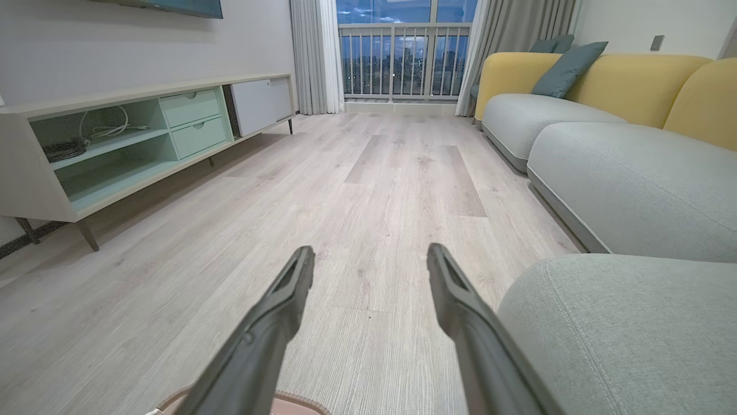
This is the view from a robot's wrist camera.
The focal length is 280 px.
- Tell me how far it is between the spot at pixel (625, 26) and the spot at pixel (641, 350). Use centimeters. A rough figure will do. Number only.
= 307
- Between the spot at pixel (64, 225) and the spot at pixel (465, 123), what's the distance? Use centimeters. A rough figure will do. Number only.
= 325
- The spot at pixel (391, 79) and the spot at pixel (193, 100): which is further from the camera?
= spot at pixel (391, 79)
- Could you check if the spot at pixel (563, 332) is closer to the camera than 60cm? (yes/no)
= yes
